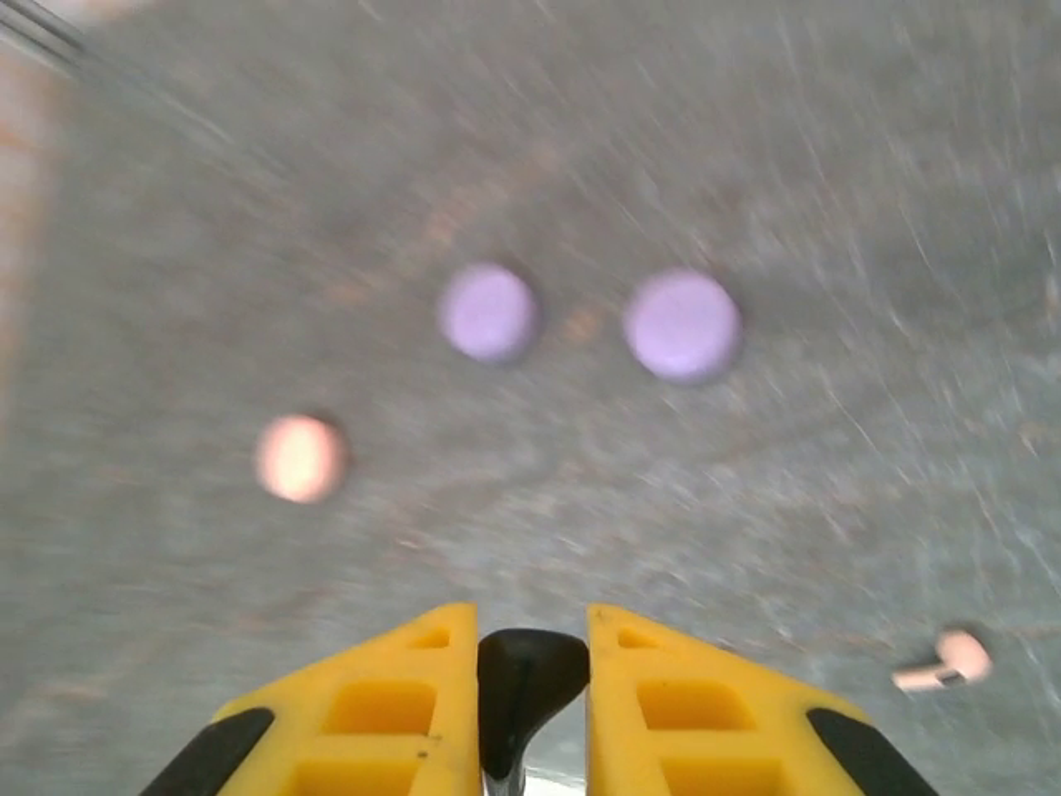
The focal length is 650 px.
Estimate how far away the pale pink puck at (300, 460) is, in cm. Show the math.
Real size ≈ 5.1 cm
Edges: (287, 500), (315, 417)
Size in the image = √((315 - 287)² + (500 - 417)²) = 88 px
Depth = focal length · real size / size in the image = 650 · 5.1 / 88 = 37.7 cm
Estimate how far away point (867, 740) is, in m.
0.058
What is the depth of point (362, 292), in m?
0.401
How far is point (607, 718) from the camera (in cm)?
6.2
